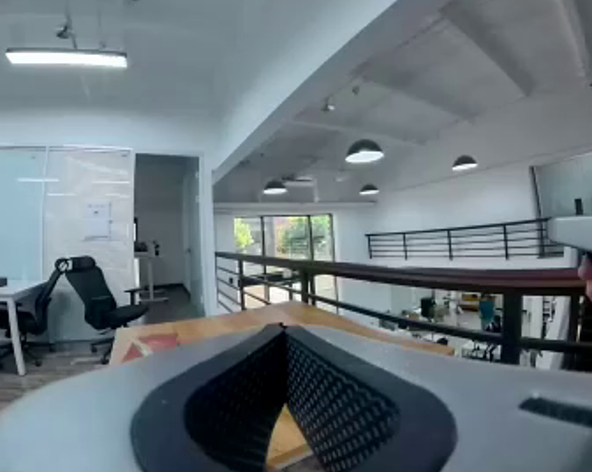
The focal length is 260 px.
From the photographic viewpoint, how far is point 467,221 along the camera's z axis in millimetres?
5827

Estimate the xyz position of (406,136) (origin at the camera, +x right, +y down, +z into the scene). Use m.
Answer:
(2.609, -2.275, 5.686)

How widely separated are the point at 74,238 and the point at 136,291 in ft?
3.23

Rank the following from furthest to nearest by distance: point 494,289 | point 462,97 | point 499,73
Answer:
point 462,97
point 499,73
point 494,289

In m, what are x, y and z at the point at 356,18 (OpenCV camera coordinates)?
(0.327, -1.095, 1.066)

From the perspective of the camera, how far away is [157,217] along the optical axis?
5.60 m

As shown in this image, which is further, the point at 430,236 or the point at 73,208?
the point at 430,236

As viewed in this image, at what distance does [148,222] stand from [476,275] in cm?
610.2

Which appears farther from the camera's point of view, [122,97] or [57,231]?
[122,97]

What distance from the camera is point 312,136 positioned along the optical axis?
564.3 centimetres

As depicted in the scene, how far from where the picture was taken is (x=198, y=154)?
3339 mm

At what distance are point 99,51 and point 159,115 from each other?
1.45 meters

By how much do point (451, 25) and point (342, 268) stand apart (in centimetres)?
335.5

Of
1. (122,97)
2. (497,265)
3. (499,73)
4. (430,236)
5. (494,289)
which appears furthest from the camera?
(430,236)

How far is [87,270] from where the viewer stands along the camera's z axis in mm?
2493

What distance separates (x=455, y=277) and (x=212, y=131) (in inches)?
136.78

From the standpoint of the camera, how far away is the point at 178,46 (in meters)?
2.57

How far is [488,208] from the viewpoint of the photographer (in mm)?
5356

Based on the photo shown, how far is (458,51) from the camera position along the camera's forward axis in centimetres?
293.1

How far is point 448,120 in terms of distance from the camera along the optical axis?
5.10 metres

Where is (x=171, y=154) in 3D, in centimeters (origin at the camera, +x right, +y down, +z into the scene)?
(-165.2, -106.1, 318.6)

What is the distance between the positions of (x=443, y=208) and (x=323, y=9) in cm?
622.1

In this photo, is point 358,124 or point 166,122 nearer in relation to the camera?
point 166,122
